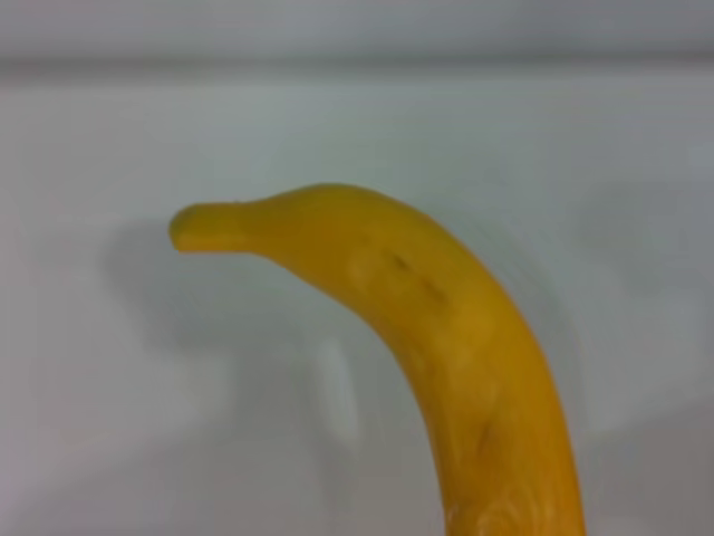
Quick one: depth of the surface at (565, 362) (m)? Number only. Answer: 0.255
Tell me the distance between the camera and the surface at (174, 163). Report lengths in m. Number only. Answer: 0.242
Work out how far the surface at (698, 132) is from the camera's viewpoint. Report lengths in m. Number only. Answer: 0.286
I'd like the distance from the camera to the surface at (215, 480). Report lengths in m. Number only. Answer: 0.229
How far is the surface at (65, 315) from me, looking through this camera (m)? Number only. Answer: 0.228
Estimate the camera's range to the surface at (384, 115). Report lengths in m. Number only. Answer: 0.255
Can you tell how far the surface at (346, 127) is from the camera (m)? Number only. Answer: 0.253
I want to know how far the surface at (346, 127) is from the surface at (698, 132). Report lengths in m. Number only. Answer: 0.150
